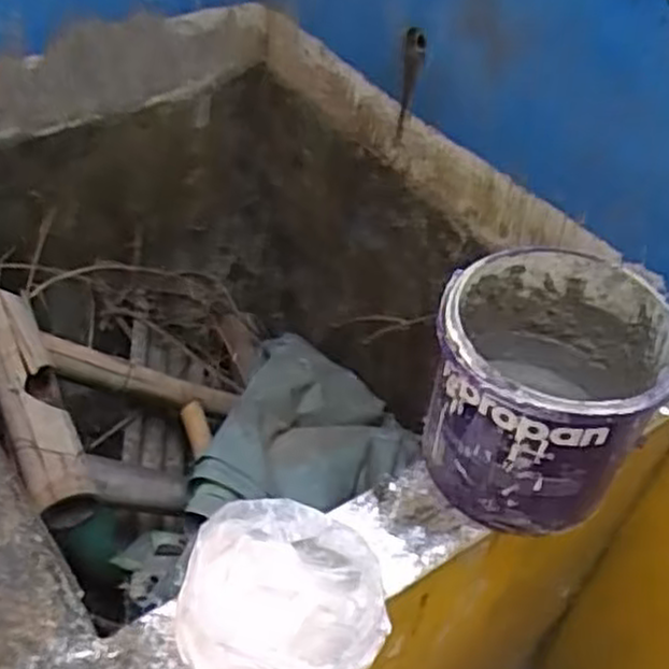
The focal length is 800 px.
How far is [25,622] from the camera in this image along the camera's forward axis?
0.641 meters

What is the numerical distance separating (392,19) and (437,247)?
313 millimetres

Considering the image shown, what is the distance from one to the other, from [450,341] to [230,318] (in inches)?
39.62

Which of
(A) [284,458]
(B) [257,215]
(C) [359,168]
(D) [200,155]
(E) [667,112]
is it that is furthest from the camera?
(B) [257,215]

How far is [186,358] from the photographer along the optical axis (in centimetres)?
151.8

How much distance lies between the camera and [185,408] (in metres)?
1.325

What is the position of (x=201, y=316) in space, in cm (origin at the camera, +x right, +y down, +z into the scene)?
(-26.0, -3.5, 154.8)

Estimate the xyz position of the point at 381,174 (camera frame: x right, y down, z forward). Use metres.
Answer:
(0.066, -0.228, 1.155)

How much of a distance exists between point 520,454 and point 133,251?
34.74 inches

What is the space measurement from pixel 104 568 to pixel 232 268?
626 millimetres

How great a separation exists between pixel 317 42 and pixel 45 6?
38.3 centimetres

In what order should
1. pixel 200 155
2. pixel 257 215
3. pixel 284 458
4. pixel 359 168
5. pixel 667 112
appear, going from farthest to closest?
pixel 257 215 → pixel 200 155 → pixel 359 168 → pixel 284 458 → pixel 667 112

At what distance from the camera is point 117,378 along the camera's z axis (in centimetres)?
114.6

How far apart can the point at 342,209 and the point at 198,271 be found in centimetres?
33.4

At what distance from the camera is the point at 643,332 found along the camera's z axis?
0.716 metres

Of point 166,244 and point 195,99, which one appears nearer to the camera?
point 195,99

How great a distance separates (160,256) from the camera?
139.9cm

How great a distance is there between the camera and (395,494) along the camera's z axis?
747 mm

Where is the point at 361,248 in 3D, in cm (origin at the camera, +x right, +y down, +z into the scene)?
(4.3, -13.7, 128.8)

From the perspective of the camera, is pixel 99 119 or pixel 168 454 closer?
pixel 99 119

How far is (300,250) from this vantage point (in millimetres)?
1471

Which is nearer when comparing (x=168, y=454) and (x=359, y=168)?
(x=359, y=168)

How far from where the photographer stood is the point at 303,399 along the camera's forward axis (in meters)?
1.183
